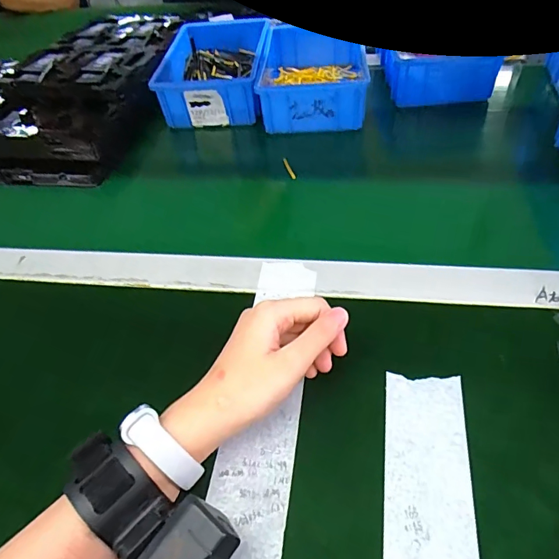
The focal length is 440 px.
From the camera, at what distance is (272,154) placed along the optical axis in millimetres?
635

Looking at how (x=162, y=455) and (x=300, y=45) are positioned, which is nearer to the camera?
(x=162, y=455)

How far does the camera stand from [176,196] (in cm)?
71.4

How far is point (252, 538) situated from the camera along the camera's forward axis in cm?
25.8

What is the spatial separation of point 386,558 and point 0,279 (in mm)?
416

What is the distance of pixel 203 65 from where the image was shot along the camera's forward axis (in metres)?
0.680

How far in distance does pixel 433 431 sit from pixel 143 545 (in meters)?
0.187

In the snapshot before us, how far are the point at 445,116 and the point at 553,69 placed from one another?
0.151 m

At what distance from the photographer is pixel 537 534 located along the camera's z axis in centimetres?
24.4

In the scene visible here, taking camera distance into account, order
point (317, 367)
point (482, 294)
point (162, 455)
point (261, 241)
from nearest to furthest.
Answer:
point (162, 455) → point (317, 367) → point (482, 294) → point (261, 241)

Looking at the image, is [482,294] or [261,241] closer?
[482,294]

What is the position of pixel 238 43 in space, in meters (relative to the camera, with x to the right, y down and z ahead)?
(-0.067, -0.383, 0.708)

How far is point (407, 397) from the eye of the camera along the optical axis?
0.305m

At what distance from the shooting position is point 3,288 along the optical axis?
0.431m

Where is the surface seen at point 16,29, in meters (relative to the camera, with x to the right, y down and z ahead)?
(-0.628, -0.596, 1.039)

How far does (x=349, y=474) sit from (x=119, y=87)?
580 millimetres

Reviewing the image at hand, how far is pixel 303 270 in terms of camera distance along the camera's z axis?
1.299ft

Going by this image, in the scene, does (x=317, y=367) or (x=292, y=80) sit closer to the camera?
(x=317, y=367)

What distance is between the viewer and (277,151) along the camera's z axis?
2.074 ft

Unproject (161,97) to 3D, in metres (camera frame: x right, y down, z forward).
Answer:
(-0.156, -0.240, 0.574)

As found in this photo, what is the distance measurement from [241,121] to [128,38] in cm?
31.1

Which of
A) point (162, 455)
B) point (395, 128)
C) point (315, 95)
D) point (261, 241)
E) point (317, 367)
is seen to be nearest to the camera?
point (162, 455)
